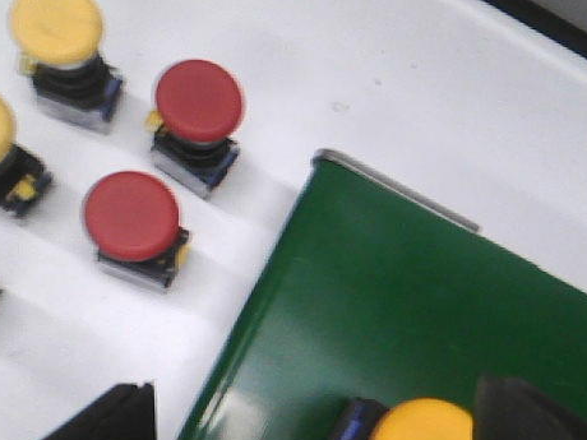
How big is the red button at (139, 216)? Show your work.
Real size ≈ 3.6 cm
Endpoints: (84, 216), (178, 216)
Apparent size = 178 − 84 = 94 px
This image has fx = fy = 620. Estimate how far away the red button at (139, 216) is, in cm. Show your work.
Distance from the camera = focal length × real size ÷ apparent size = 620 × 3.6 ÷ 94 = 23.7 cm
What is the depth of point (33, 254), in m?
0.31
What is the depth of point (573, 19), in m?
0.40
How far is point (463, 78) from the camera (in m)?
0.39
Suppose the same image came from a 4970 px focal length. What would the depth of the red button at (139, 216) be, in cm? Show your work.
Distance from the camera = focal length × real size ÷ apparent size = 4970 × 3.6 ÷ 94 = 190.3 cm
